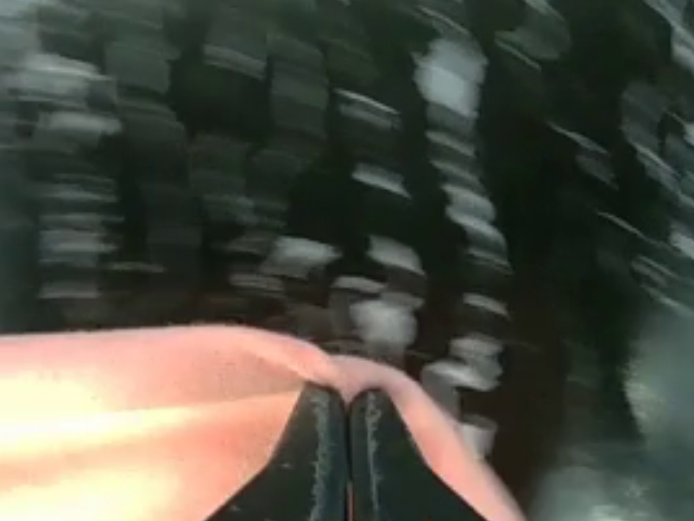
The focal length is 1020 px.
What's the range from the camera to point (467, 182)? about 0.442 m
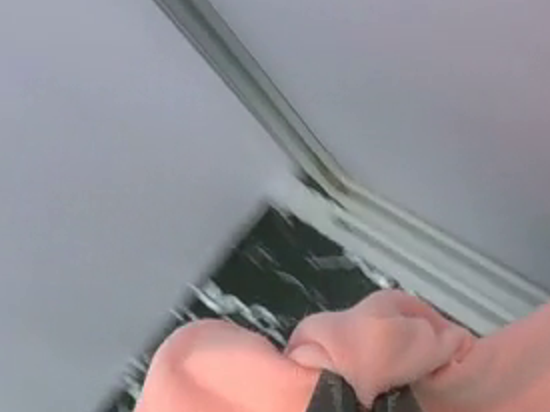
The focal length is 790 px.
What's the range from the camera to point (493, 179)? about 0.552 m
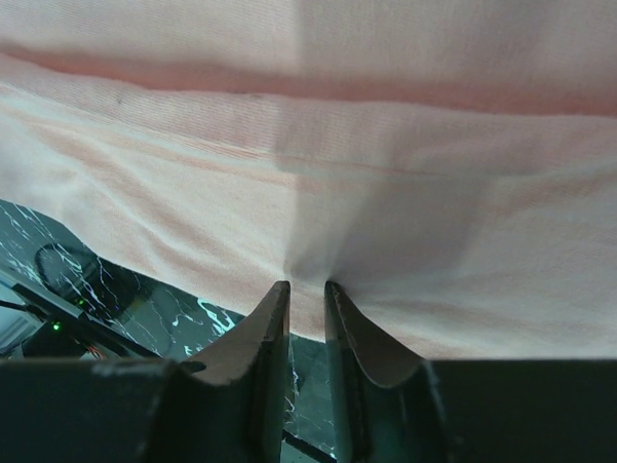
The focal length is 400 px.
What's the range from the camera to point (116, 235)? about 0.196 m
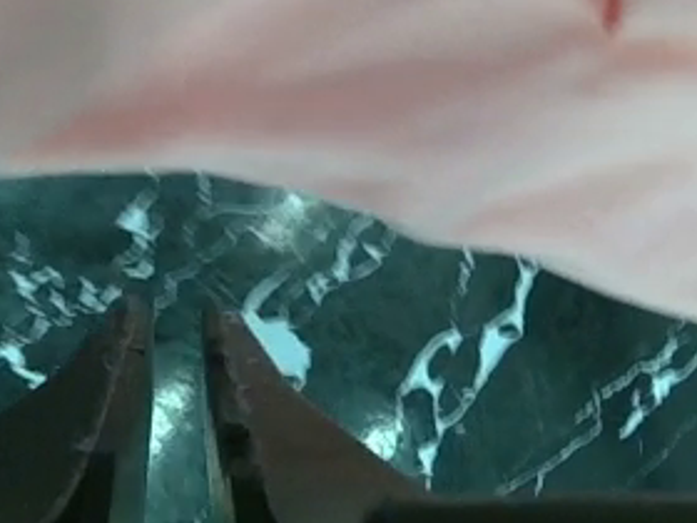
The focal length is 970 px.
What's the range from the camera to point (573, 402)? about 0.296 m
